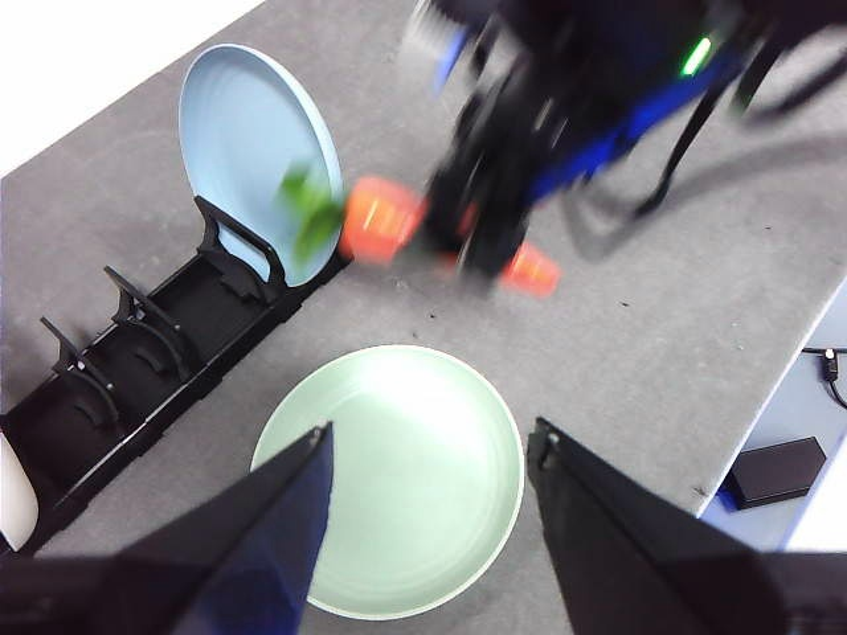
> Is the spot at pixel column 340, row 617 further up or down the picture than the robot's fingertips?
down
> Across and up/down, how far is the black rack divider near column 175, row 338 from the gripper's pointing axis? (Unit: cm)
left by 21.9 centimetres, down by 12.3 centimetres
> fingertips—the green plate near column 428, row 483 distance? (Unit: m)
approx. 0.325 metres
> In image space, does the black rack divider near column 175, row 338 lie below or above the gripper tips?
above
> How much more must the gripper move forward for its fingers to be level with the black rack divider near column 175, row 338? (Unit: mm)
approx. 359 millimetres
